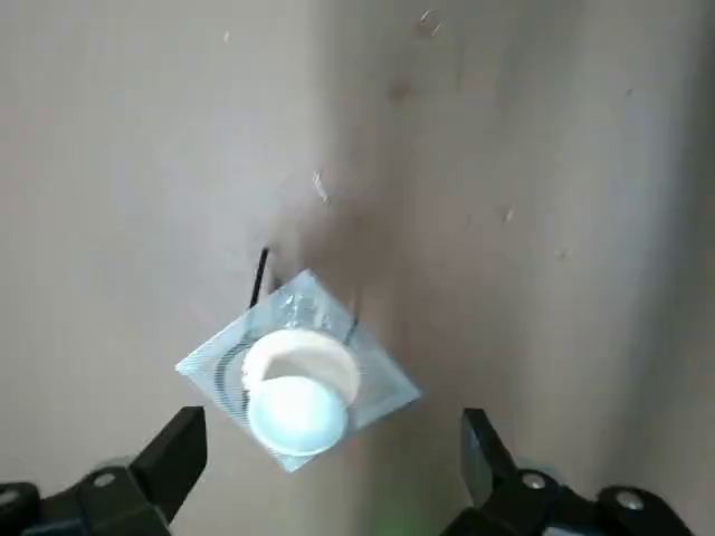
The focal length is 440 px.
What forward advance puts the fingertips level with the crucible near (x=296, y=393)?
Roughly 12.9 cm ahead of the tips.
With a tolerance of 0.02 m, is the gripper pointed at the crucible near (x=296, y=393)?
no
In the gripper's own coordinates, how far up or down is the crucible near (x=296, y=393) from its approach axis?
Go 4.6 cm down.
